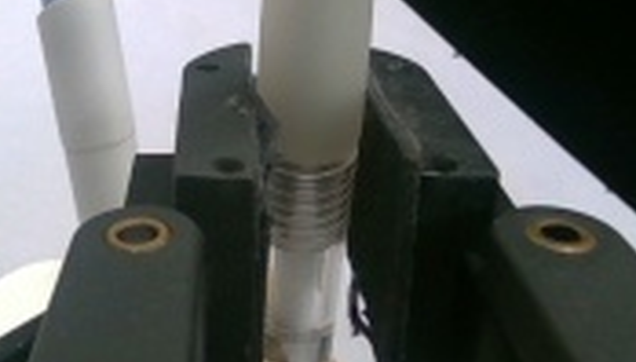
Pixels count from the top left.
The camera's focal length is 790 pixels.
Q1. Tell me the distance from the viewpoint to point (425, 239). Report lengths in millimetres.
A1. ~82 mm

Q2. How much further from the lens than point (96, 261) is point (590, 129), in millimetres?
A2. ~1070 mm

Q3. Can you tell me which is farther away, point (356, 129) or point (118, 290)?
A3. Point (356, 129)

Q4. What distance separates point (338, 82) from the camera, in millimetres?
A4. ~92 mm

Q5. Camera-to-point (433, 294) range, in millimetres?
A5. ~85 mm

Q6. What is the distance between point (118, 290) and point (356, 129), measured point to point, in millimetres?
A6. ~41 mm

